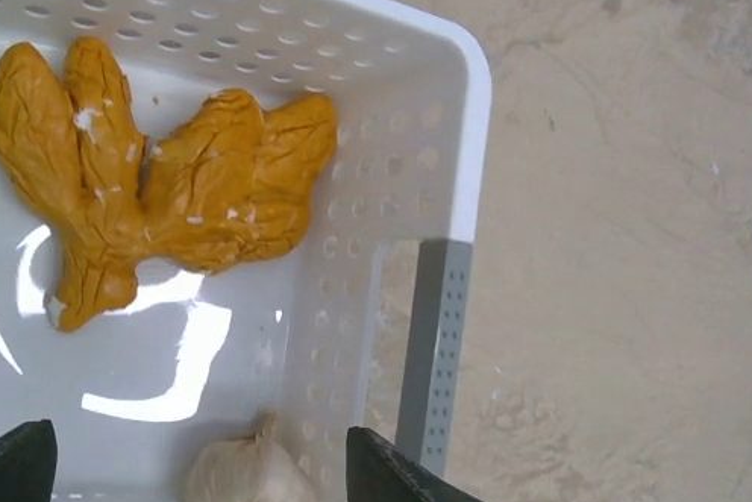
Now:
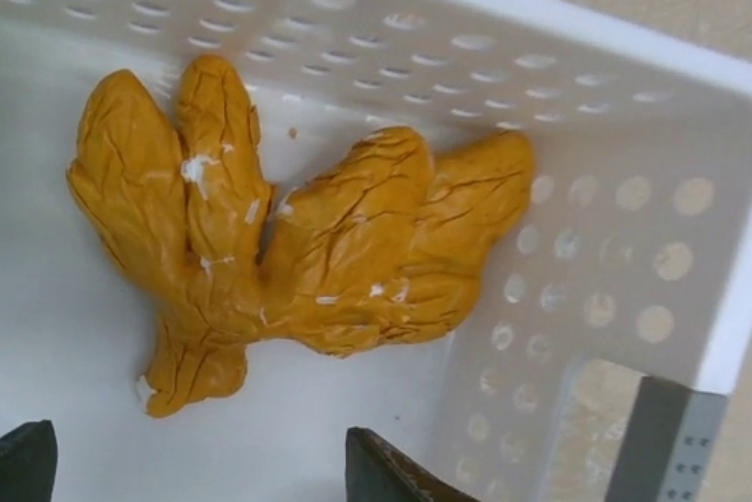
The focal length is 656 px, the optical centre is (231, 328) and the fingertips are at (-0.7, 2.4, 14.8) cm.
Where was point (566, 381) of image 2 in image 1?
[374, 264]
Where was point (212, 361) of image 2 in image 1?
[110, 274]
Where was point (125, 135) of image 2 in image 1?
[28, 91]
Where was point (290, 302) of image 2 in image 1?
[167, 221]
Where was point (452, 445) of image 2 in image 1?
[307, 338]
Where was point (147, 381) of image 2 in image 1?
[58, 298]
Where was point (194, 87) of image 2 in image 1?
[78, 59]
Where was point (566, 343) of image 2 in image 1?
[371, 236]
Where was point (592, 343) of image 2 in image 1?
[387, 231]
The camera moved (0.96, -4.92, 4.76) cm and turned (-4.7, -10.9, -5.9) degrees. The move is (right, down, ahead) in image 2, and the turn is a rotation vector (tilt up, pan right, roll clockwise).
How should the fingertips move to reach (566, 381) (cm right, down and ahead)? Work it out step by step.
Match in image 1: (374, 264)
Lens distortion: small
Corrected for the turn = (374, 264) rotated by (4.7, 10.9, 5.9) degrees = (524, 226)
Disparity in y = 226 - 381 = -155 px
Pixels from centre = 226 - 328 = -102 px
Depth = (focal length * move down - pixels from centre * move ahead) / disparity = (656 * (-4.92) - (-102) * 4.76) / (-155) = (-3227.52 - (-485.52)) / (-155) = -2742 / (-155) = 17.7 cm
Right of the camera = (x - centre x) * depth / focal length = (566 - 231) * 17.7 / 656 = 9.0 cm
Down from the camera = (y - centre y) * depth / focal length = (381 - 328) * 17.7 / 656 = 1.4 cm
Offset = (right, down, depth) - fingertips = (9.0, 1.4, 17.7) - (-0.7, 2.4, 14.8) = (9.7, -1.0, 2.9) cm
Between the fingers? no
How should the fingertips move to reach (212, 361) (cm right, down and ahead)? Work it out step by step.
Match in image 1: (110, 274)
Lens distortion: small
Corrected for the turn = (110, 274) rotated by (4.7, 10.9, 5.9) degrees = (244, 215)
Disparity in y = 215 - 361 = -146 px
Pixels from centre = 215 - 328 = -113 px
Depth = (focal length * move down - pixels from centre * move ahead) / disparity = (656 * (-4.92) - (-113) * 4.76) / (-146) = (-3227.52 - (-537.88)) / (-146) = -2689.64 / (-146) = 18.4 cm
Right of the camera = (x - centre x) * depth / focal length = (212 - 231) * 18.4 / 656 = -0.5 cm
Down from the camera = (y - centre y) * depth / focal length = (361 - 328) * 18.4 / 656 = 0.9 cm
Offset = (right, down, depth) - fingertips = (-0.5, 0.9, 18.4) - (-0.7, 2.4, 14.8) = (0.2, -1.5, 3.6) cm
Between the fingers? no
